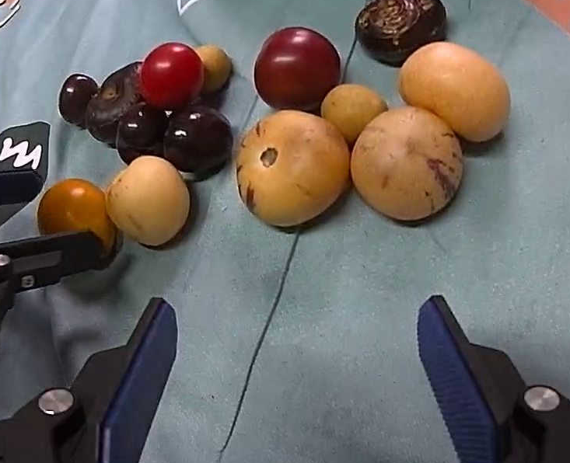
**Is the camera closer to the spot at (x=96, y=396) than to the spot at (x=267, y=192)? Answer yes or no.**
Yes.

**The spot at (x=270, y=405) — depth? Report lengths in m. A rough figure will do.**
About 0.16 m.

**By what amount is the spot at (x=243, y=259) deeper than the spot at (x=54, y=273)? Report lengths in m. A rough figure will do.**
About 0.03 m.

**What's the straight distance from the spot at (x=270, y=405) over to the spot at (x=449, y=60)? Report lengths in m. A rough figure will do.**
About 0.14 m.

